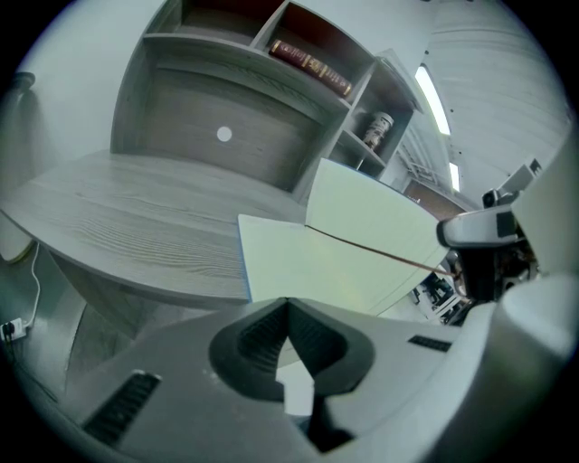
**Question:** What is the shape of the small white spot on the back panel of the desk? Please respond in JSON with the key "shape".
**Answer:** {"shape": "round"}

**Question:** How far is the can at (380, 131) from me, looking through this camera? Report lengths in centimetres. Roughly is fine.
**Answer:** Roughly 39 centimetres.

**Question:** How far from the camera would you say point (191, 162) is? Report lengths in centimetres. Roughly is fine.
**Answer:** Roughly 34 centimetres.

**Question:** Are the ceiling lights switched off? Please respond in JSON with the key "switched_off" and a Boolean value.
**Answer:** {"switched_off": false}

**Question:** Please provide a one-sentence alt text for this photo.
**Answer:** A wrist-camera view shows a dark gripper in front of an open, pale yellow folder-like object beside a grey wooden desk with shelves.

